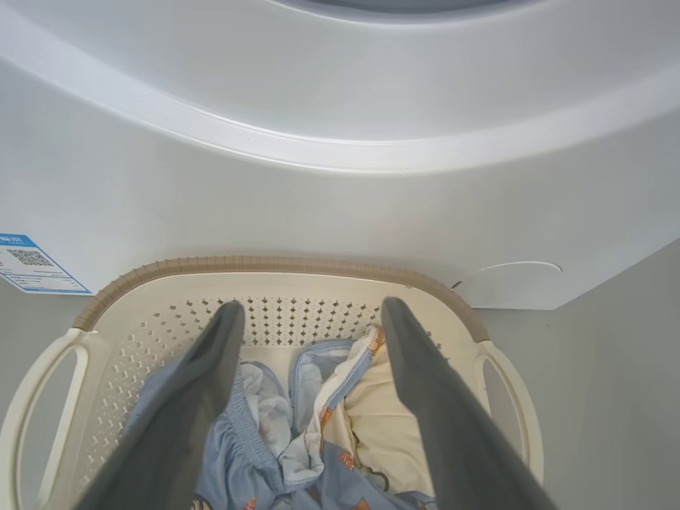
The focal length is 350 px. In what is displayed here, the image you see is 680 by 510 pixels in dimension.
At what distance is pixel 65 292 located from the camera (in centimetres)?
33.3

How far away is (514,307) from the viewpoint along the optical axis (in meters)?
0.41

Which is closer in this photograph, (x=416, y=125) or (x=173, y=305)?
(x=416, y=125)

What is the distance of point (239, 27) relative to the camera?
14.6 cm

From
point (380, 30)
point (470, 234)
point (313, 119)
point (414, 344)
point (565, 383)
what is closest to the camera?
point (414, 344)

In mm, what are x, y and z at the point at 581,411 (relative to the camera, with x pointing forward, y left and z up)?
(397, -265, -172)

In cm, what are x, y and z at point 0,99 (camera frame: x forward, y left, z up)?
(14.7, 15.7, 7.2)

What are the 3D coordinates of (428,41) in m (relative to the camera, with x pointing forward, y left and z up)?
(0.160, -0.040, 0.098)

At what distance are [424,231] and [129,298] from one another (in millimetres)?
221

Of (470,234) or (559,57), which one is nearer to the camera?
(559,57)

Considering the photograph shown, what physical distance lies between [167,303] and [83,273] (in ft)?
0.31

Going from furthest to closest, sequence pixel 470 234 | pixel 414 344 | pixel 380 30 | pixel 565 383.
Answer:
pixel 565 383, pixel 470 234, pixel 380 30, pixel 414 344

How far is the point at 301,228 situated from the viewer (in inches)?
9.96

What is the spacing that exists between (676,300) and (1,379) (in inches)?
32.28

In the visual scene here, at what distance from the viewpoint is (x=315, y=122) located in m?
0.19

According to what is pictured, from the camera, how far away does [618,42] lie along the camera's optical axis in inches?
6.43

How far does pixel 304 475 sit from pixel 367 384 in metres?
0.09

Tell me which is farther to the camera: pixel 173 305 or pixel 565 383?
pixel 565 383

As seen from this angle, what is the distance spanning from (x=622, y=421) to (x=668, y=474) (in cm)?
6.5

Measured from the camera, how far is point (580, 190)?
232 millimetres

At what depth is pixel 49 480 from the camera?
7.37 inches

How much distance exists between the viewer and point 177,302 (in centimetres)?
28.1

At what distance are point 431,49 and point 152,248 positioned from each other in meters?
0.23
